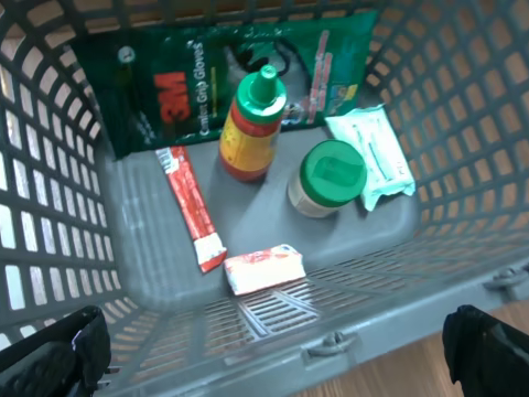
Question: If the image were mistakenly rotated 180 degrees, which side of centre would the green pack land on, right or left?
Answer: right

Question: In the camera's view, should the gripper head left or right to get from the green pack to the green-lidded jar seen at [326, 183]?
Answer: right

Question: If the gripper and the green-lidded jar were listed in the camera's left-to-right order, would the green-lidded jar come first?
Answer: no

